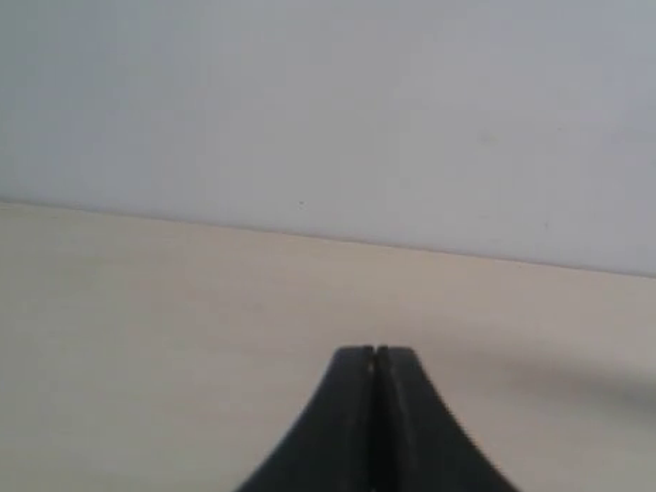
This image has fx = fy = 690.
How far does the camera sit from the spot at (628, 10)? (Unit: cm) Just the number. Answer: 60.7
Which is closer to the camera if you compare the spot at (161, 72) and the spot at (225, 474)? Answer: spot at (225, 474)
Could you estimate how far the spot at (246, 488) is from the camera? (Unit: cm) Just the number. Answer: 7.7
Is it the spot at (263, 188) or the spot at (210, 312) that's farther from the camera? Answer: spot at (263, 188)
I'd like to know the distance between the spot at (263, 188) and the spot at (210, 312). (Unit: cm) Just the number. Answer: 17.0
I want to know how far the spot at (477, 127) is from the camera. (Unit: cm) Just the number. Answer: 65.9
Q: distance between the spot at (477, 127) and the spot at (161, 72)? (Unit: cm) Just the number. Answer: 30.1
